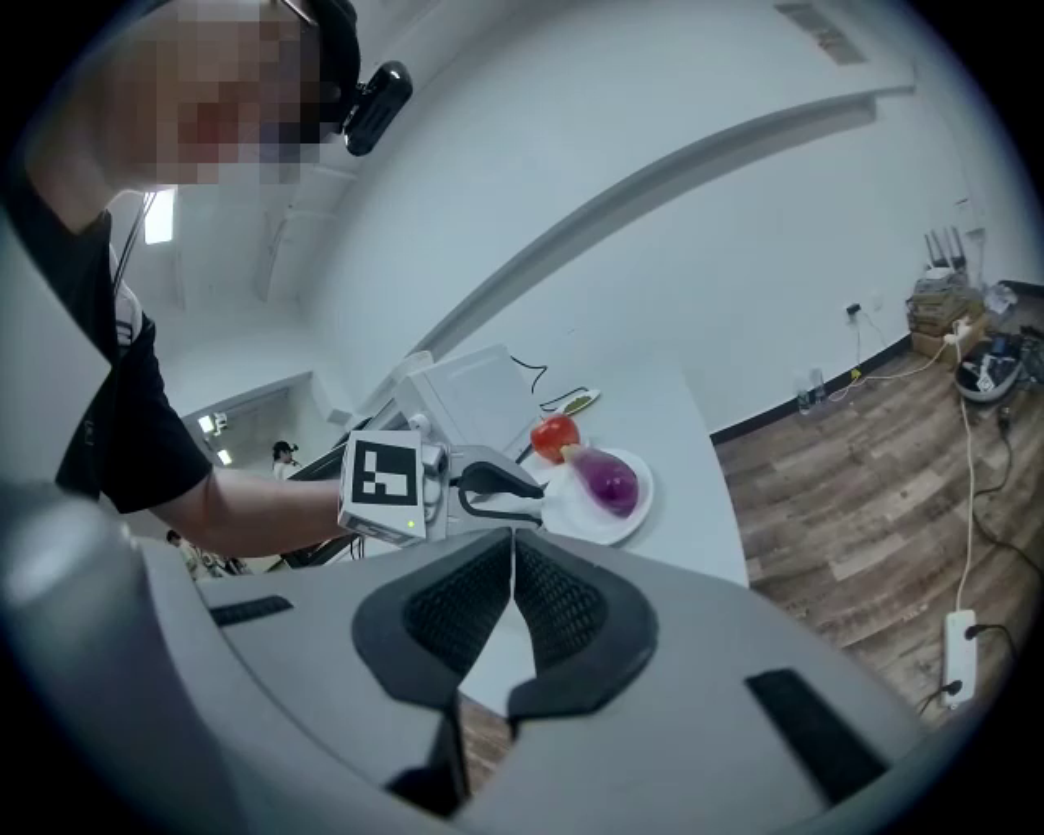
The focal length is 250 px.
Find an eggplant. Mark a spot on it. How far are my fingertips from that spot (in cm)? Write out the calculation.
Where the fingertips would meet: pixel (503, 529), depth ≈ 10.7 cm
Eggplant: pixel (607, 481), depth ≈ 21.1 cm
Ahead = object depth - fingertip depth = 21.1 - 10.7 = 10.4 cm
Right of the fingertips ≈ 8.7 cm
Down from the fingertips ≈ 0.9 cm
Straight-line distance = sqrt(ahead^2 + right^2 + down^2) = sqrt(10.4^2 + 8.7^2 + 0.9^2) = 13.6 cm
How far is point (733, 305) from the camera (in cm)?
97.0
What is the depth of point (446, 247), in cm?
134.5
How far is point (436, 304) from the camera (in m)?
1.529
